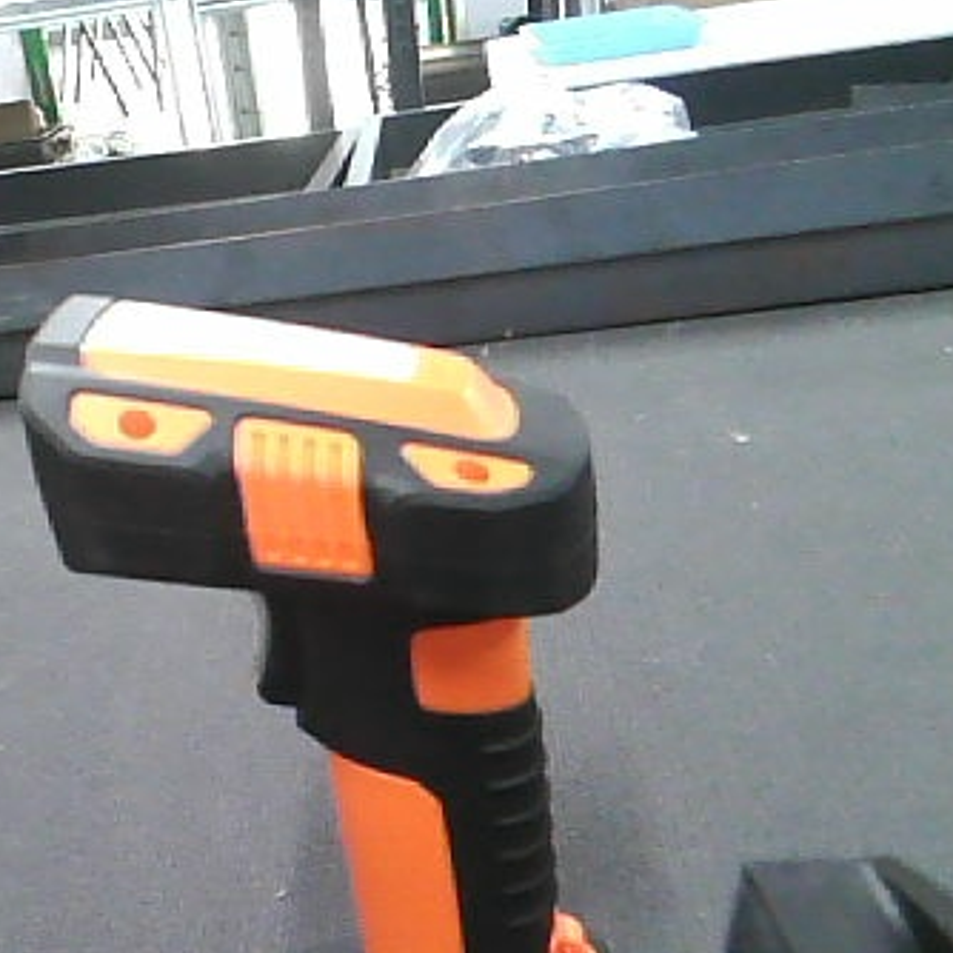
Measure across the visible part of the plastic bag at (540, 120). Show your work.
Actual size ~ 26.9 cm
Opposite edges: (436, 135), (681, 101)
Size in the image = sqrt((681 - 436)**2 + (135 - 101)**2) = 247 px
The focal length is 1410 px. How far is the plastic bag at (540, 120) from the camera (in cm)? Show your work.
Depth = focal length * actual size / size in the image = 1410 * 26.9 / 247 = 153.6 cm
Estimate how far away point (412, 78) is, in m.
1.826
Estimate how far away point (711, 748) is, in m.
0.440
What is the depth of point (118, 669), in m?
0.540
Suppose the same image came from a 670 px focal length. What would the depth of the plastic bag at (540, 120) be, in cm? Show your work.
Depth = focal length * actual size / size in the image = 670 * 26.9 / 247 = 73.0 cm
